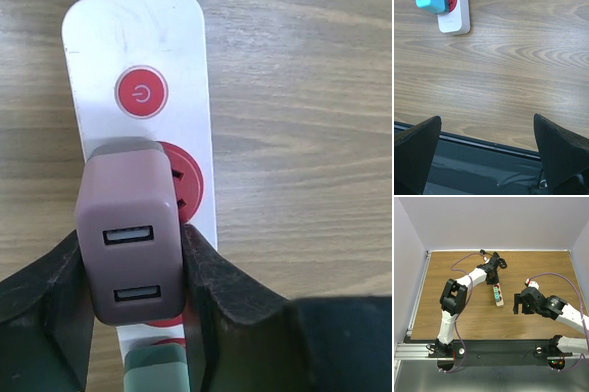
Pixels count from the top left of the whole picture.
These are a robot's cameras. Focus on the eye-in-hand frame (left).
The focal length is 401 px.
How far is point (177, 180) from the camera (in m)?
0.141
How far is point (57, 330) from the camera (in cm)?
8.6
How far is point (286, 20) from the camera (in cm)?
16.7
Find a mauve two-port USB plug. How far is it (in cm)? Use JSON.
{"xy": [130, 244], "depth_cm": 10.6}
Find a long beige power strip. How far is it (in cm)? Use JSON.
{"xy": [140, 59], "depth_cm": 12.2}
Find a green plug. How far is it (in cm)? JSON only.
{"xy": [154, 388], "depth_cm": 14.7}
